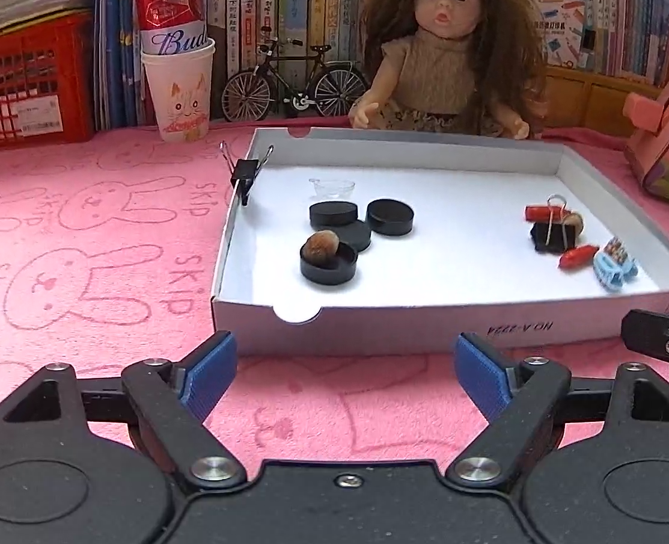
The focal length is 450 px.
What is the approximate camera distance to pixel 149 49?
37.2 cm

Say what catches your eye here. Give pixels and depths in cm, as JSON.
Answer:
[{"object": "brown nut", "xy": [322, 245], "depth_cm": 26.3}, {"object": "white shallow box", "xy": [412, 325], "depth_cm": 20.7}, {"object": "doll", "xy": [447, 50], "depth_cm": 40.3}, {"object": "black binder clip", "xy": [553, 236], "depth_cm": 30.5}, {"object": "can", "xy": [171, 9], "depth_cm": 34.7}, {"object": "toy bicycle", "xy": [294, 89], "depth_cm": 50.0}]

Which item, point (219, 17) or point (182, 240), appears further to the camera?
point (219, 17)

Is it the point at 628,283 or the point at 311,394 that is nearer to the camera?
the point at 311,394

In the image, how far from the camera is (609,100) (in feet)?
1.684

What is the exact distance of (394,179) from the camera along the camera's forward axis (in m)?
0.380

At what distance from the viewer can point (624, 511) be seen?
46mm

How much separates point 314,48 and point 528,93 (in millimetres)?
257

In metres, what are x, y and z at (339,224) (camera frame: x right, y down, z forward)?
(0.003, -0.032, 0.301)

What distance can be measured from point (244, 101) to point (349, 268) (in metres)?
0.317

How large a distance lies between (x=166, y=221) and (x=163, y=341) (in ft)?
0.402

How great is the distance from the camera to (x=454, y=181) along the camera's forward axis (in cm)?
38.7

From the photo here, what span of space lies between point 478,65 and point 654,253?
25.5cm

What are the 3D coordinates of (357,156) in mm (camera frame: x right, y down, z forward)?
(21, -104, 395)

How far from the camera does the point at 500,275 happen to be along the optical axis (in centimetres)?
28.0

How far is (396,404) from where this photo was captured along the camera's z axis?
198 millimetres

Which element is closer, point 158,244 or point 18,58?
point 158,244

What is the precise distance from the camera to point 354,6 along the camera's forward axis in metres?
0.463
